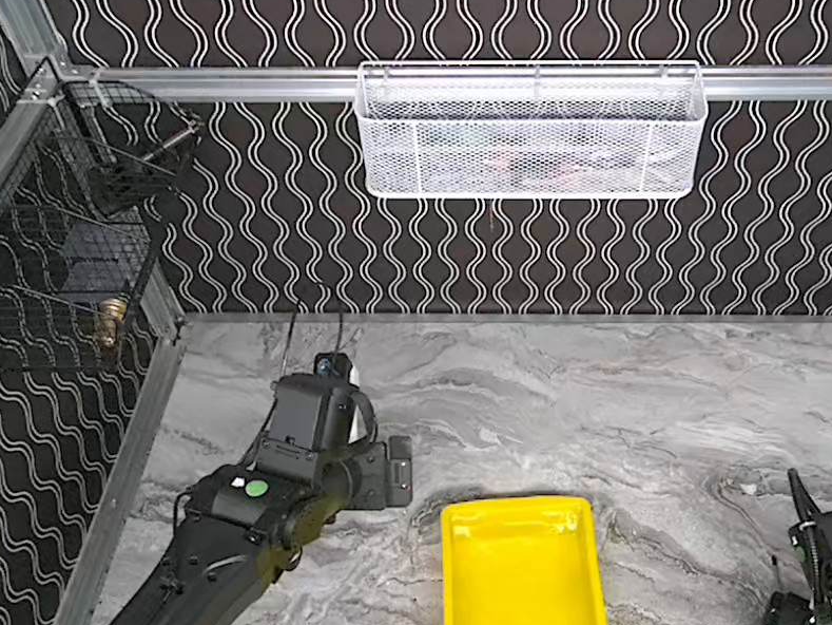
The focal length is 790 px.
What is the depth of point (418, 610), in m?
0.93
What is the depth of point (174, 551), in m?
0.52
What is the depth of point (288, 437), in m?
0.61
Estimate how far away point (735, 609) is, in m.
0.94
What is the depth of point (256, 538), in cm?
53.7
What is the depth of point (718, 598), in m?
0.94
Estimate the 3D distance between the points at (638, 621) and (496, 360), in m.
0.44
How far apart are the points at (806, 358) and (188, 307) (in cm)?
96.5
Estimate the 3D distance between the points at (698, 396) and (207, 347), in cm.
74.0
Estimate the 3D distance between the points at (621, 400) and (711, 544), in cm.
24.9
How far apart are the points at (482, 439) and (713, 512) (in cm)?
32.3
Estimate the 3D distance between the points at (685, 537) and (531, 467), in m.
0.22
